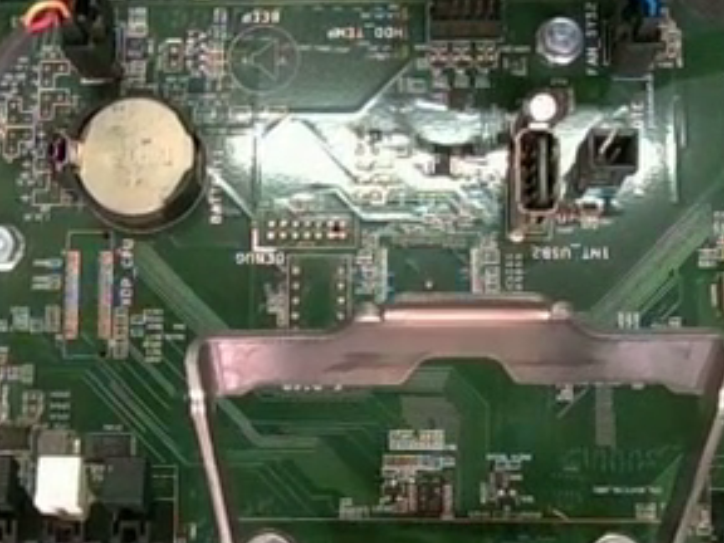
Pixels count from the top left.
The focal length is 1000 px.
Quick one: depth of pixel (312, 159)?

17.2 centimetres.

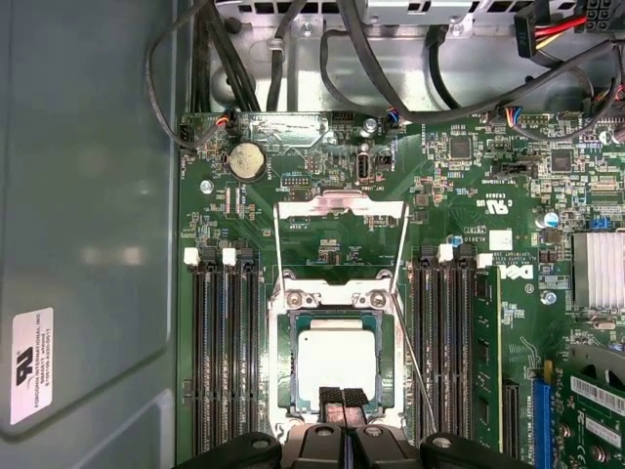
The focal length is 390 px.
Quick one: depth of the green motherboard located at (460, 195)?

22.1 centimetres.

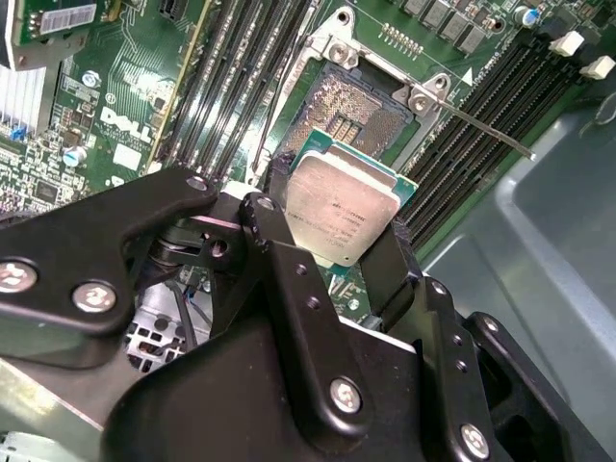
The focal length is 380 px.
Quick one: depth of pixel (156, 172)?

10.3 centimetres.

